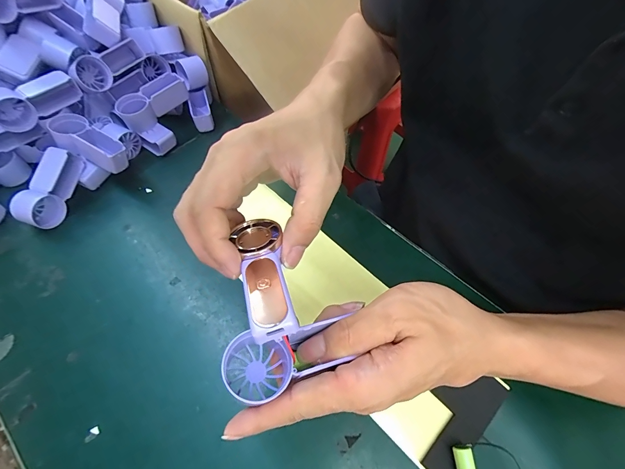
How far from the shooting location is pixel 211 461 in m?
0.261

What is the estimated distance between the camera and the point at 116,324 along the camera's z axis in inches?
12.48

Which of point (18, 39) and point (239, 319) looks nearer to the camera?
point (239, 319)

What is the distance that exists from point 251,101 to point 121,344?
393 mm

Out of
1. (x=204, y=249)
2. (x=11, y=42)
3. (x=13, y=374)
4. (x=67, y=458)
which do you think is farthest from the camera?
(x=11, y=42)

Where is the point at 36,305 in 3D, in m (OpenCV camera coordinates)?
(-0.288, 0.074, 0.326)

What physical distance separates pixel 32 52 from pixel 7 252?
25.0 cm

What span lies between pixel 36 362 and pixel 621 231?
1.656 ft

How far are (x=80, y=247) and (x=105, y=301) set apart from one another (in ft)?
0.274

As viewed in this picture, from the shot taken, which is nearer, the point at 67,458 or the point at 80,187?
the point at 67,458

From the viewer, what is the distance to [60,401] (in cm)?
28.1

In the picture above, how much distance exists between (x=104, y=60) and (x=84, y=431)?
41.3 centimetres

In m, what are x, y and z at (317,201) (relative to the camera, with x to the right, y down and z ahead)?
(0.003, -0.021, 0.197)

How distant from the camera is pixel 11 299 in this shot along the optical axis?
33.0cm

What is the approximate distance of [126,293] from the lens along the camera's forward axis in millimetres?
333

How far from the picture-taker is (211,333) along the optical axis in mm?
311

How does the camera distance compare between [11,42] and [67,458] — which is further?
[11,42]

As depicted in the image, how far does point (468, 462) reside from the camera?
0.248 meters

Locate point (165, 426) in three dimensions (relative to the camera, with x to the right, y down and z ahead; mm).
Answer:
(-128, 167, 273)

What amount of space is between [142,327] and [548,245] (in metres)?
0.394

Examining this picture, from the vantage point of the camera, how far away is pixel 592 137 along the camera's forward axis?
20.1cm

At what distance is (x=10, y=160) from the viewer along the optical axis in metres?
0.392

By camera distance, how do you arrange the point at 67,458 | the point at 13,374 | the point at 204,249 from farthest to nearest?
the point at 13,374, the point at 67,458, the point at 204,249
